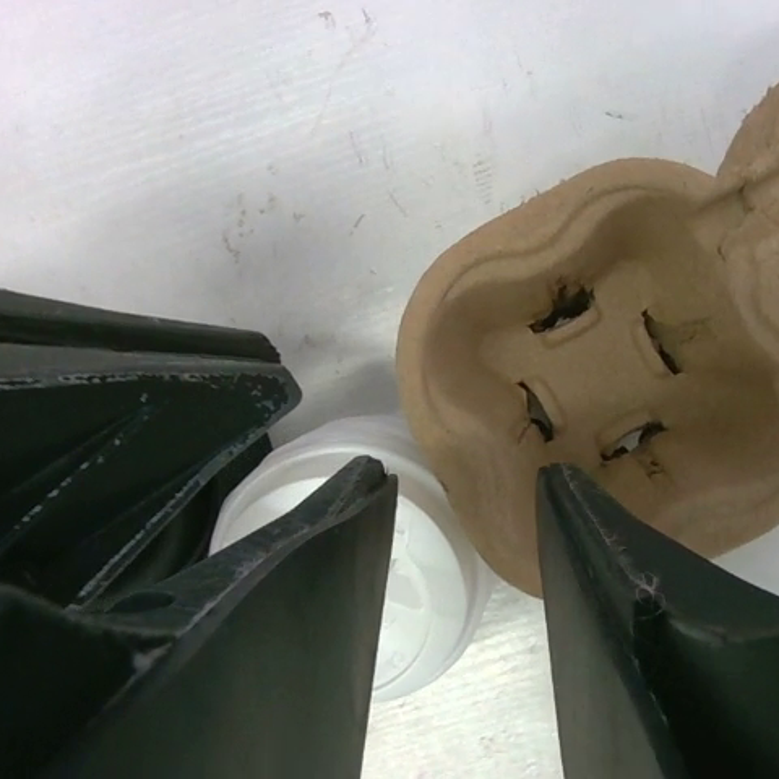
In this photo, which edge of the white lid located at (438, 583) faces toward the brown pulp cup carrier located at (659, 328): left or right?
right
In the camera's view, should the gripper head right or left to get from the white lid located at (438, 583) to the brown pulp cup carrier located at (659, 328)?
right
